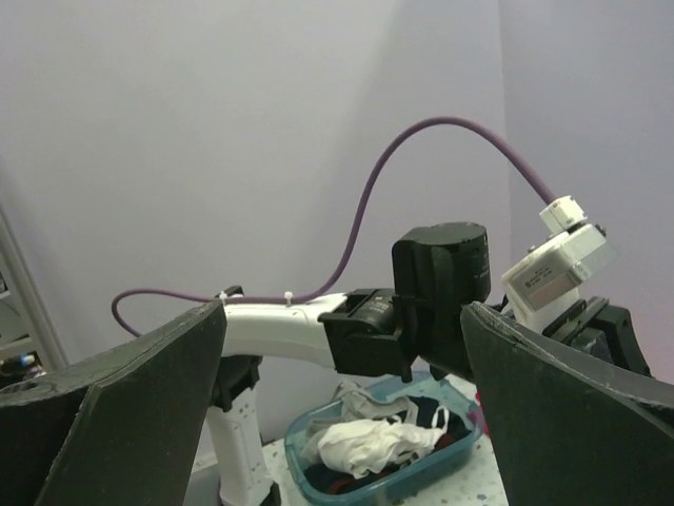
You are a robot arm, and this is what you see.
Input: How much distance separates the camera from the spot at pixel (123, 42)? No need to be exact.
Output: The camera is 68 cm from the spot at pixel (123, 42).
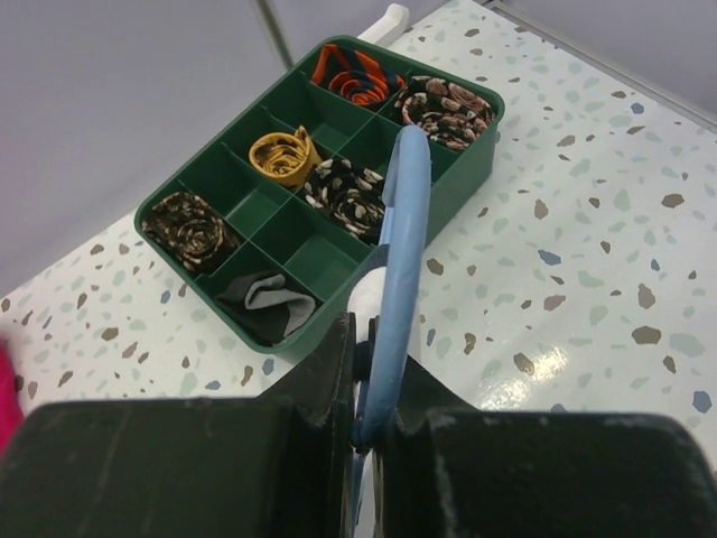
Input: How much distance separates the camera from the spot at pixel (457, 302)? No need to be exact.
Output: The camera is 40 cm from the spot at pixel (457, 302).
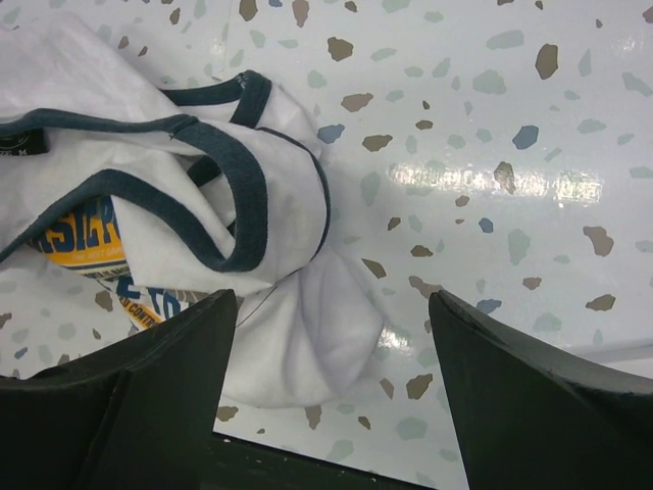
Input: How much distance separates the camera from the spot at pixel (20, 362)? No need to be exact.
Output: The camera is 34 cm from the spot at pixel (20, 362).
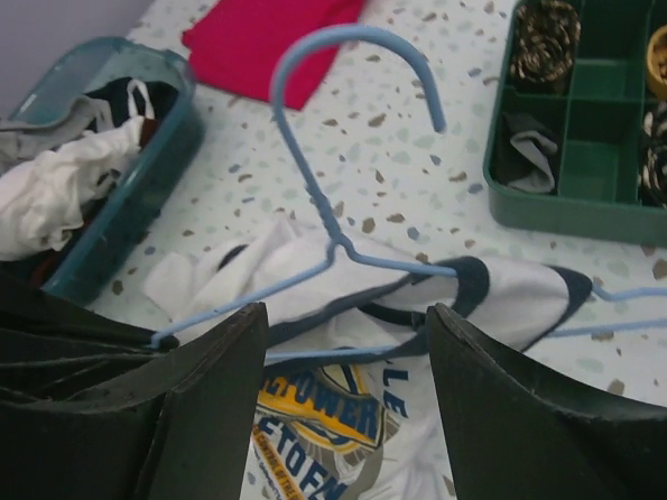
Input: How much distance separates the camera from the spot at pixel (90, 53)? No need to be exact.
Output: The camera is 62 cm from the spot at pixel (90, 53).
